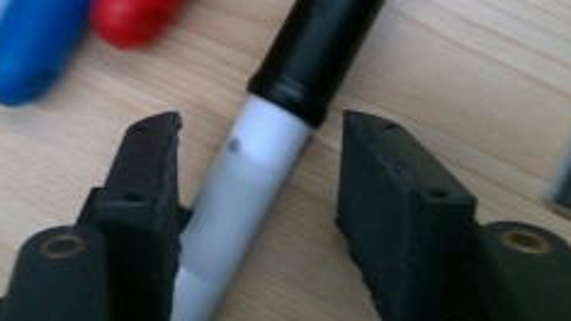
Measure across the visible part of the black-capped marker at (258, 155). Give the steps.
Physical span ≈ 1.4 cm
Edge pixels: (228, 139), (290, 172)
Apparent span = sqrt((290 - 228)^2 + (172 - 139)^2) = 70 px
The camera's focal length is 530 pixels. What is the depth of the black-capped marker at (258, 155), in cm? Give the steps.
Depth = focal length * physical span / apparent span = 530 * 1.4 / 70 = 10.6 cm
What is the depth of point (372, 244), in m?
0.081
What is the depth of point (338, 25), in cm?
10.4
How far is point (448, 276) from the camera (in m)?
0.070
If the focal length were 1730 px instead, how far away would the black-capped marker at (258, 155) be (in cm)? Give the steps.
Depth = focal length * physical span / apparent span = 1730 * 1.4 / 70 = 34.6 cm
